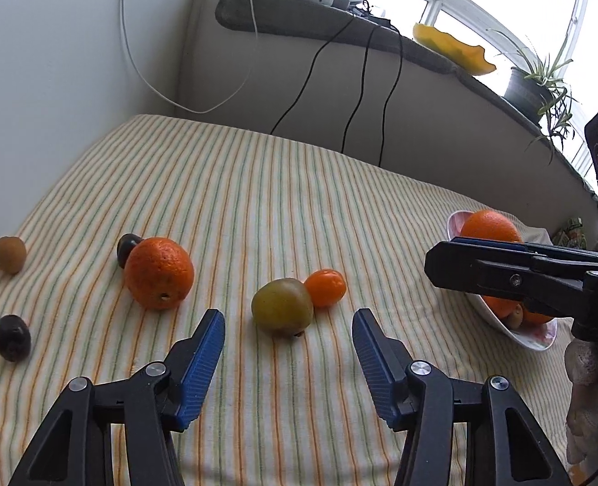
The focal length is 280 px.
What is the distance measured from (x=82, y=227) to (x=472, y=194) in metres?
0.724

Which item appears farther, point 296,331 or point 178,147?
point 178,147

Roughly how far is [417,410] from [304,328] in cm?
9.2

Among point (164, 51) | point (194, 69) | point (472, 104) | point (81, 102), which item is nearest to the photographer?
point (81, 102)

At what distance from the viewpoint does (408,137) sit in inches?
19.25

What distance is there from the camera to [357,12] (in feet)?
1.612

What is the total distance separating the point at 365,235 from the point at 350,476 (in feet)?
0.619

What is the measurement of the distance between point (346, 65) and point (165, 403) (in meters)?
0.482

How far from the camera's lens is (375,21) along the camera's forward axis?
0.392 meters

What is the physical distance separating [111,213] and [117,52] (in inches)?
7.54

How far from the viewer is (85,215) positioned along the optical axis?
164 mm

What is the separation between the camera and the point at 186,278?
135 mm

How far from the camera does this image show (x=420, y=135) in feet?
1.589

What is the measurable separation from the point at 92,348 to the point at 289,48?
1.516 ft

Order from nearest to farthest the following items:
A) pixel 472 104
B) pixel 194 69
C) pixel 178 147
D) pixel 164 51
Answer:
pixel 178 147
pixel 164 51
pixel 194 69
pixel 472 104

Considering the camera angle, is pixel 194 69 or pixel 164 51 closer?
pixel 164 51

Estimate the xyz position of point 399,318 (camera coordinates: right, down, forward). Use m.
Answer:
(0.073, 0.054, 0.189)

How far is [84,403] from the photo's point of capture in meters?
0.050

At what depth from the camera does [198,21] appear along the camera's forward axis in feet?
1.101

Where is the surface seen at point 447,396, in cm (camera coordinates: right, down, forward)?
(4.1, 4.2, 6.1)

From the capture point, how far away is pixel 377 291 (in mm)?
201

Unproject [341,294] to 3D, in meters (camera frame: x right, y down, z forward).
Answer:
(0.027, 0.032, 0.174)

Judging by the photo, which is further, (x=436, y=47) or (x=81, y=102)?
(x=436, y=47)
